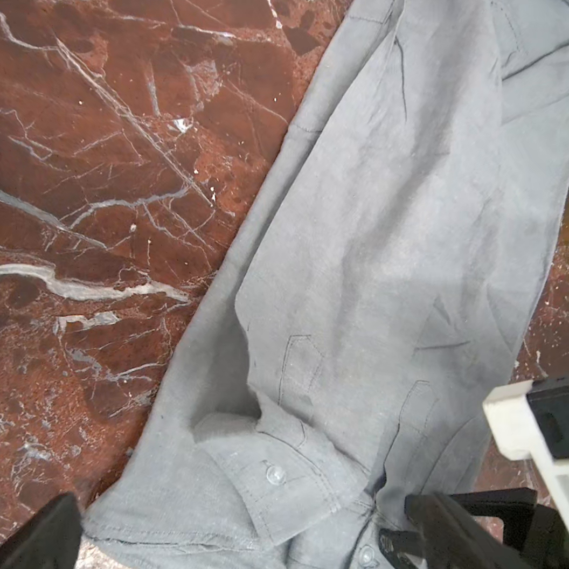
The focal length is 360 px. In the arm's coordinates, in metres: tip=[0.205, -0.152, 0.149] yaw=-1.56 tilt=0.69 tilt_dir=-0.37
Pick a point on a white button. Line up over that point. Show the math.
White button: pixel (366, 558)
Going straight down, the gripper lands at: (180, 437)
Offset right in the image: about 0.126 m
Offset up in the image: about -0.080 m
Image right, in the arm's axes = (cos(yaw), sin(yaw)) = (cos(-1.56), sin(-1.56)) = (0.011, -1.000)
Image up, in the arm's axes = (-sin(yaw), cos(yaw)) = (1.000, 0.011)
Move = offset right * image right + offset up * image up = 0.126 * (0.011, -1.000) + (-0.080) * (1.000, 0.011) = (-0.079, -0.127) m
Goal = tip + move = (0.205, -0.152) + (-0.079, -0.127) = (0.126, -0.279) m
Distance to move = sqrt((-0.079)^2 + (-0.127)^2) = 0.150 m
Already lined up (within 0.02 m)? 0.150 >= 0.02, so no
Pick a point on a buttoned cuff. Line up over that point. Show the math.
Buttoned cuff: pixel (293, 477)
Going straight down, the gripper lands at: (180, 437)
Offset right in the image: about 0.065 m
Offset up in the image: about -0.023 m
Image right, in the arm's axes = (cos(yaw), sin(yaw)) = (cos(-1.56), sin(-1.56)) = (0.011, -1.000)
Image up, in the arm's axes = (-sin(yaw), cos(yaw)) = (1.000, 0.011)
Move = offset right * image right + offset up * image up = 0.065 * (0.011, -1.000) + (-0.023) * (1.000, 0.011) = (-0.022, -0.065) m
Goal = tip + move = (0.205, -0.152) + (-0.022, -0.065) = (0.183, -0.217) m
Distance to move = sqrt((-0.022)^2 + (-0.065)^2) = 0.069 m
Already lined up (within 0.02 m)? 0.069 >= 0.02, so no
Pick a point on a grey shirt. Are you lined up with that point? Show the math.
Grey shirt: pixel (347, 347)
Going straight down, the gripper lands at: (180, 437)
Offset right in the image: about 0.117 m
Offset up in the image: about 0.053 m
Image right, in the arm's axes = (cos(yaw), sin(yaw)) = (cos(-1.56), sin(-1.56)) = (0.011, -1.000)
Image up, in the arm's axes = (-sin(yaw), cos(yaw)) = (1.000, 0.011)
Move = offset right * image right + offset up * image up = 0.117 * (0.011, -1.000) + 0.053 * (1.000, 0.011) = (0.054, -0.116) m
Goal = tip + move = (0.205, -0.152) + (0.054, -0.116) = (0.259, -0.268) m
Distance to move = sqrt(0.054^2 + (-0.116)^2) = 0.128 m
Lined up (within 0.02 m)? 0.128 >= 0.02, so no
